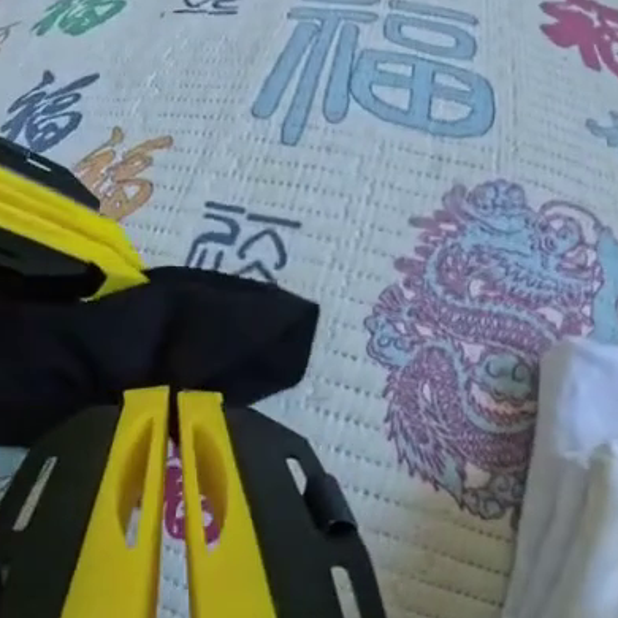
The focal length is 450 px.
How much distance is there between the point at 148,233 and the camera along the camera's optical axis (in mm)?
210

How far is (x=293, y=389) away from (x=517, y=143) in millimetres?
172

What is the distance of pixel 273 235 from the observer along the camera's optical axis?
0.205 m

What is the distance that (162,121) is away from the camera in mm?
238

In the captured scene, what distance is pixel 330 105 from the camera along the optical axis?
0.233 meters

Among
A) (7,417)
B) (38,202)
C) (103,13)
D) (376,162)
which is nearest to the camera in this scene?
(38,202)

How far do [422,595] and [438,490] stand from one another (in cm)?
4.1

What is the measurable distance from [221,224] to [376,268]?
0.242 ft

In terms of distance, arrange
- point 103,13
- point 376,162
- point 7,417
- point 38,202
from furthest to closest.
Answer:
point 103,13 → point 376,162 → point 7,417 → point 38,202

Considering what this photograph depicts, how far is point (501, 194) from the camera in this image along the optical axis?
21.1cm

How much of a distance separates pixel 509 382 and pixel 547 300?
4.3 cm

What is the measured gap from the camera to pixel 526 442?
168mm

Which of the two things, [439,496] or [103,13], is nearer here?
[439,496]

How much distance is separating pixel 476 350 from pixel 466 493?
0.184 feet

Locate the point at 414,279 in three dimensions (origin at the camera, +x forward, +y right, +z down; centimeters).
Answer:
(19.4, 4.5, -1.3)

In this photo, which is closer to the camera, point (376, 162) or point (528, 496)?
point (528, 496)

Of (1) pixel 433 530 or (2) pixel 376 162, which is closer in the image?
(1) pixel 433 530

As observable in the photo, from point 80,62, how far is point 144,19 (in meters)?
0.057

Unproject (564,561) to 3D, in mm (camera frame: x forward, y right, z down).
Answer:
(113, 82, 68)

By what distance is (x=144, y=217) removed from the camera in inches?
8.41

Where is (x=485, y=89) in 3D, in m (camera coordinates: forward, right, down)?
(0.239, 0.104, -0.124)

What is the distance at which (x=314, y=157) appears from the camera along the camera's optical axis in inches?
8.70

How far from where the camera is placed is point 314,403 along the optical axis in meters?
0.176
